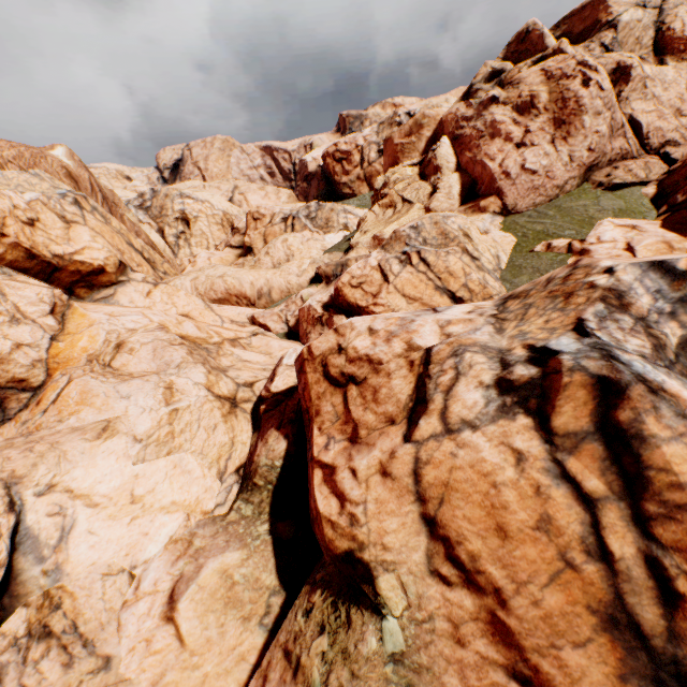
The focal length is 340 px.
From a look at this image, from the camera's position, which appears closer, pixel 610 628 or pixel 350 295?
pixel 610 628

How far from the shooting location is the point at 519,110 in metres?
15.8

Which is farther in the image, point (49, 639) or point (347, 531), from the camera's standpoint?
point (49, 639)

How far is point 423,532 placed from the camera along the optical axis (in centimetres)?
524

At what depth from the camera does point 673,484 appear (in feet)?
13.1

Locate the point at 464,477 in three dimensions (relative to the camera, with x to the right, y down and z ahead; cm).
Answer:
(180, 200, 513)

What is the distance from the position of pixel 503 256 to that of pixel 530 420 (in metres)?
10.4

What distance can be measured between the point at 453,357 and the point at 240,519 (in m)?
6.27

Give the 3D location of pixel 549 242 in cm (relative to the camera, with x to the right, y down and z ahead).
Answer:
(786, -388, 1314)

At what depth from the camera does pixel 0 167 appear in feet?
55.4

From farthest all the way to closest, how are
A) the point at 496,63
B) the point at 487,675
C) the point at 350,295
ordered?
the point at 496,63, the point at 350,295, the point at 487,675

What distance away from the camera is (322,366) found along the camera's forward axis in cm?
785

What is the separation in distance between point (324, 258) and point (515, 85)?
40.9 ft

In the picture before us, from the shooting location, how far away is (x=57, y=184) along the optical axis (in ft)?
54.2

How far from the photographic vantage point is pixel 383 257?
1265 cm

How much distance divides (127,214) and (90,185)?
5679 mm

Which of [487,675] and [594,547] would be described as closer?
[594,547]

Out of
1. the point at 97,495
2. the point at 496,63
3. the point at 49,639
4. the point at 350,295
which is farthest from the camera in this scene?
the point at 496,63

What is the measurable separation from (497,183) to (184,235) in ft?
146

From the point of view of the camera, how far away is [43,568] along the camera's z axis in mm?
6820

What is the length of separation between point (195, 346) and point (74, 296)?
5.58 m

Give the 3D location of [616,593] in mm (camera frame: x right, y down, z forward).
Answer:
(3243, 2963, 4078)

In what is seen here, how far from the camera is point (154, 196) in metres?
49.3
